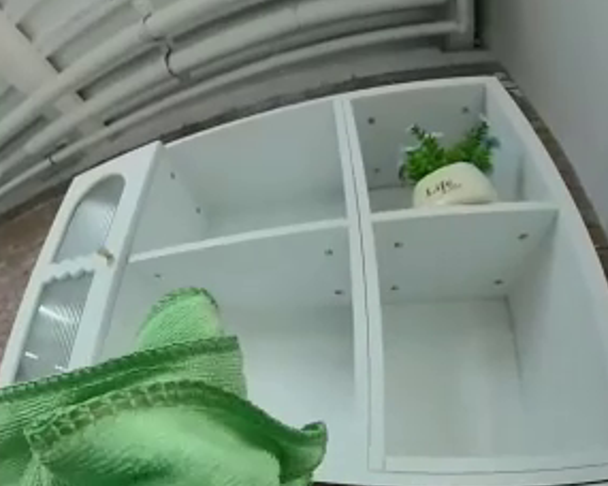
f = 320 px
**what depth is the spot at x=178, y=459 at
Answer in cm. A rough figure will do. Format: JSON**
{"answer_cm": 5}

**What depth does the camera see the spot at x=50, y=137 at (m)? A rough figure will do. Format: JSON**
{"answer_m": 1.27}

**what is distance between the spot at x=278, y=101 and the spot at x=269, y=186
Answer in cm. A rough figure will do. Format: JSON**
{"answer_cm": 65}

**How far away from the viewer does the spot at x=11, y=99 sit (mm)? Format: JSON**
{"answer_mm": 1419}

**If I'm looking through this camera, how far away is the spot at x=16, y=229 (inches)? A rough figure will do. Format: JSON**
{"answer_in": 56}

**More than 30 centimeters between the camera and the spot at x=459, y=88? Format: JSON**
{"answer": true}

